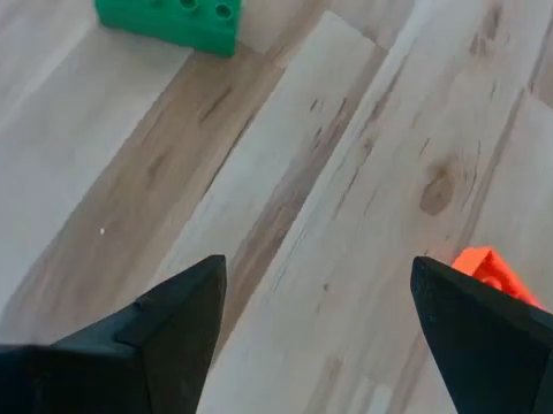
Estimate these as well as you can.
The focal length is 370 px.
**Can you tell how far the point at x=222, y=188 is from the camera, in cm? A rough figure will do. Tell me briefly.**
18 cm, roughly.

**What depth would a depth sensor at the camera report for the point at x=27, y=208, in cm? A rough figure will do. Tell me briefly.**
That's 16 cm.

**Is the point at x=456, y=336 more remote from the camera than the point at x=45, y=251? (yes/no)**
no

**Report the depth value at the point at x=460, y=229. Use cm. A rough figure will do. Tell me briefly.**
The camera is 21 cm from the point at x=460, y=229.

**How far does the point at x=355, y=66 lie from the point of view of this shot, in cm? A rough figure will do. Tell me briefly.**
21 cm or so.

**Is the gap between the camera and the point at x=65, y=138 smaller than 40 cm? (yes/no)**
yes

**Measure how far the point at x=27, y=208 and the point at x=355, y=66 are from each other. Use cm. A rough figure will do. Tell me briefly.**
roughly 18 cm

